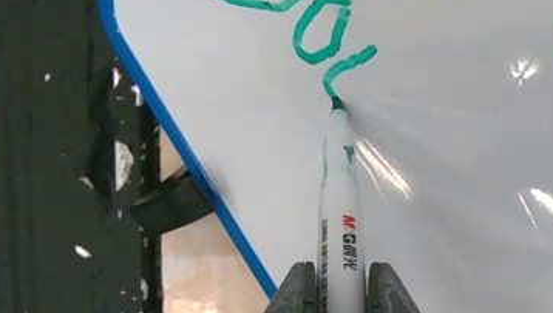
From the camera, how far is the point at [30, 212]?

About 25.6 cm.

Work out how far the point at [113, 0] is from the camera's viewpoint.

Somewhere near 21.9 cm.

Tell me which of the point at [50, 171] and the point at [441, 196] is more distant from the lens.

That's the point at [50, 171].

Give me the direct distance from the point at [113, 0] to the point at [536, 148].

Looks like 13.8 cm.

